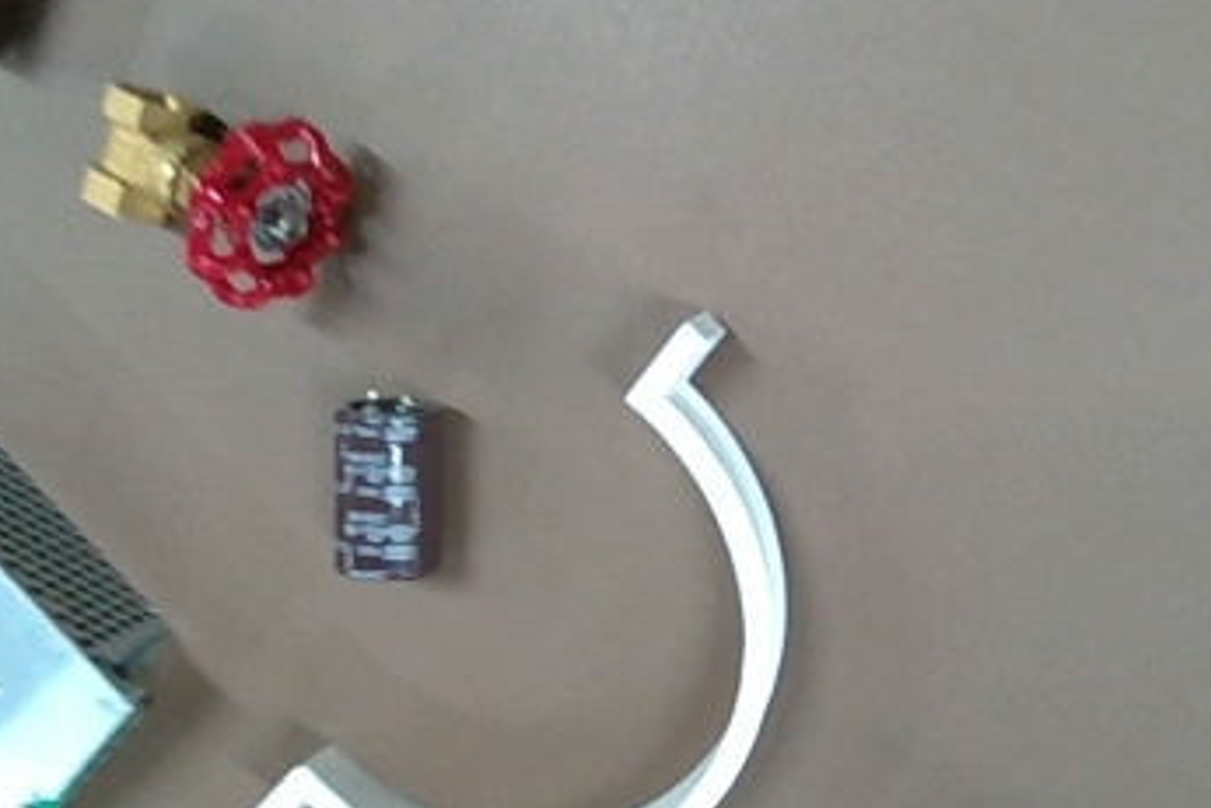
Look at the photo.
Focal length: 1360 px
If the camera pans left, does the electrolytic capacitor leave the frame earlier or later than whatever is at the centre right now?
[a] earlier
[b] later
[b]

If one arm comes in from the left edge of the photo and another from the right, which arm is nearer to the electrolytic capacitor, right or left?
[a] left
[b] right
[a]

